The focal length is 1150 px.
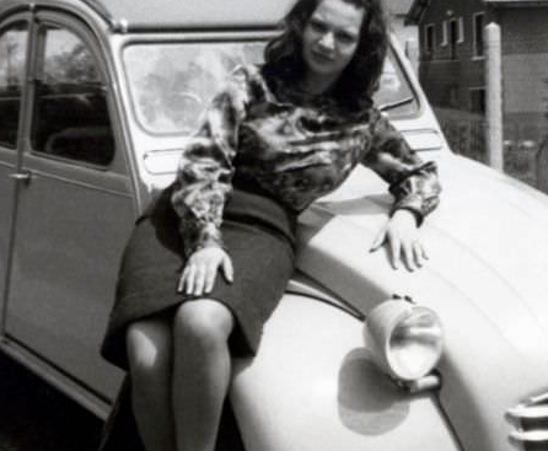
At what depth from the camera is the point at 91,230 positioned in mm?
3768

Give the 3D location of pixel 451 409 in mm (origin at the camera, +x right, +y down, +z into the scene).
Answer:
(418, 434, 2691)

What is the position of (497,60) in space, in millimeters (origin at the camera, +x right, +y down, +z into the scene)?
(1294, -955, 6708)

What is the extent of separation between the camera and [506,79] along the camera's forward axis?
9.30 meters

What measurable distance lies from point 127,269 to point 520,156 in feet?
17.0

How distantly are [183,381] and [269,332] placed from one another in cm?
26

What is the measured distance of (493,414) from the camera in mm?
2655

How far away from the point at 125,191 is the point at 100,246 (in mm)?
220

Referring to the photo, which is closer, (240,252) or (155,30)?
(240,252)

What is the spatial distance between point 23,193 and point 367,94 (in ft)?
5.15

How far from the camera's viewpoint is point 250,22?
4007 millimetres

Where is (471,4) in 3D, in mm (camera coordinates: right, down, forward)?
(729, -817, 4283)

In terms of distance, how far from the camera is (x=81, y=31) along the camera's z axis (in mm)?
3977

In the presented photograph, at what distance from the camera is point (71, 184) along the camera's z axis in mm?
3908

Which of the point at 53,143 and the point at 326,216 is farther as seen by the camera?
the point at 53,143

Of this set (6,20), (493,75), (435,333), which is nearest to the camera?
(435,333)

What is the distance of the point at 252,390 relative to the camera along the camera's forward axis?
2687 millimetres

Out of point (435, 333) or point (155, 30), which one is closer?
point (435, 333)

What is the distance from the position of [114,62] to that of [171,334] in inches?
50.8

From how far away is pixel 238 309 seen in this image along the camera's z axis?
2782mm

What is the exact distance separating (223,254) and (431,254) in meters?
0.57

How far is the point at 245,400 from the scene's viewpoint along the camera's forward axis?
2686 millimetres

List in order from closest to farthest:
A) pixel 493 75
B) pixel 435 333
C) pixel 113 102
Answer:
pixel 435 333 < pixel 113 102 < pixel 493 75
